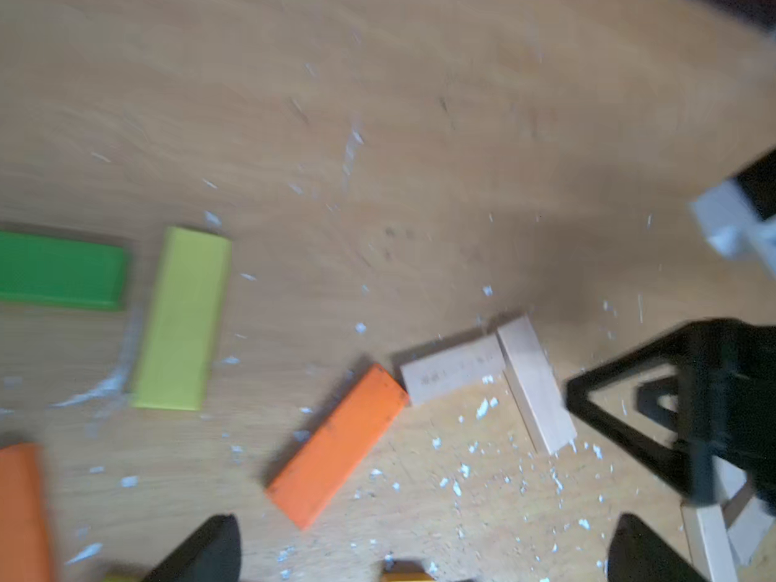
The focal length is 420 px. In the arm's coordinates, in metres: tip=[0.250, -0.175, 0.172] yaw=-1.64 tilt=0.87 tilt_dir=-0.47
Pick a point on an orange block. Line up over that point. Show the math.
Orange block: at (337, 443)
Spot straight below the gripper: (297, 483)
Error right in the image ≈ 0.021 m
Error up in the image ≈ 0.019 m
Image right, in the arm's axes = (cos(yaw), sin(yaw)) = (cos(-1.64), sin(-1.64)) = (-0.069, -0.998)
Image up, in the arm's axes = (-sin(yaw), cos(yaw)) = (0.998, -0.069)
Move = error right × image right + error up × image up = 0.021 × (-0.069, -0.998) + 0.019 × (0.998, -0.069) = (0.018, -0.022) m
Target = tip + move = (0.250, -0.175) + (0.018, -0.022) = (0.268, -0.197) m
Length of the move = √(0.018² + (-0.022)²) = 0.028 m
Lined up before moving (within 0.02 m)? 0.028 ≥ 0.02, so no
